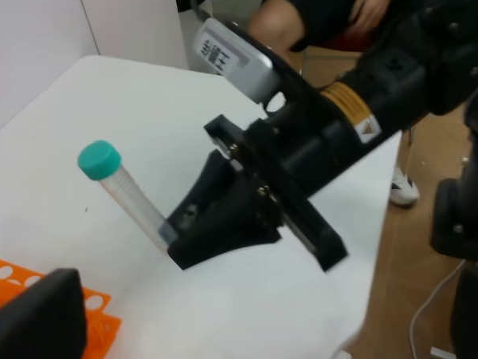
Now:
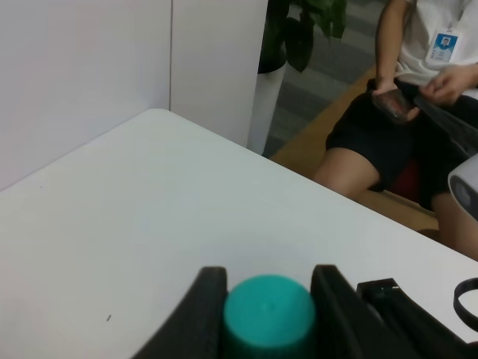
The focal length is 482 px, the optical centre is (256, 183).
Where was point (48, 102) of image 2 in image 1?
out of view
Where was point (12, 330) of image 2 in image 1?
[10, 260]
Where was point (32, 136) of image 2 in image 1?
out of view
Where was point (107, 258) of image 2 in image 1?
[68, 196]
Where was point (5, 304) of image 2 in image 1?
[0, 246]
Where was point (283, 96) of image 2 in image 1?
hidden
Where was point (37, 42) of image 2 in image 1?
out of view
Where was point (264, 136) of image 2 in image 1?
hidden
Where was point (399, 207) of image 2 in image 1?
hidden
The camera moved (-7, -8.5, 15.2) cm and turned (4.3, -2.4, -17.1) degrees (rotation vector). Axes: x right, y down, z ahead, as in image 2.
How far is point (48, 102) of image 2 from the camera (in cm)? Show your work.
In image 1: out of view, so can't triangulate
Depth by eye ≈ 57.3 cm
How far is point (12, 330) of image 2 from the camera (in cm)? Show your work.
In image 1: (10, 260)
Lens distortion: small
Corrected for the turn = (10, 260) rotated by (-4.3, 2.4, 17.1) degrees = (16, 223)
Shift in y = 223 − 330 = -107 px
Pixels from centre = 223 − 183 = 40 px
Depth = (focal length × move down − pixels from centre × move ahead) ÷ shift = (482 × (-8.5) − 40 × 15.2) ÷ (-107) = (-4097 − 608) ÷ (-107) = -4705 ÷ (-107) = 44.0 cm
